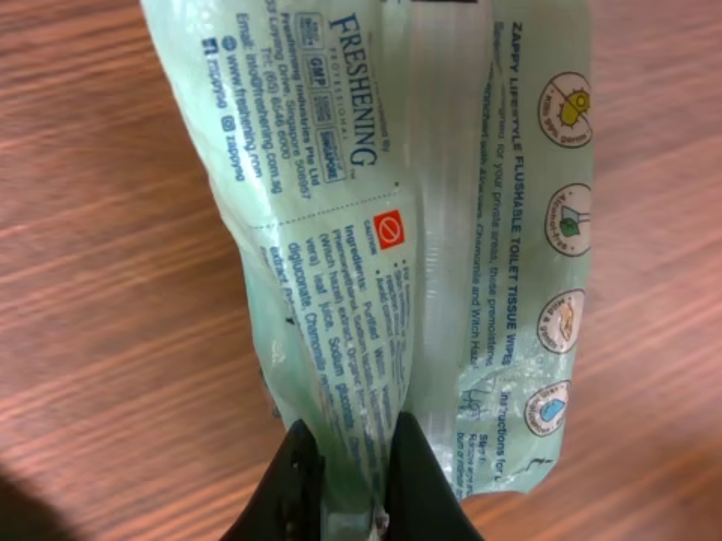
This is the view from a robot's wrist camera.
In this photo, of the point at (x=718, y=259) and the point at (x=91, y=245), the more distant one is the point at (x=718, y=259).
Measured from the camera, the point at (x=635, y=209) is 15.1 centimetres away.
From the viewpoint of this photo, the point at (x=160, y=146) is 9.6 centimetres away.
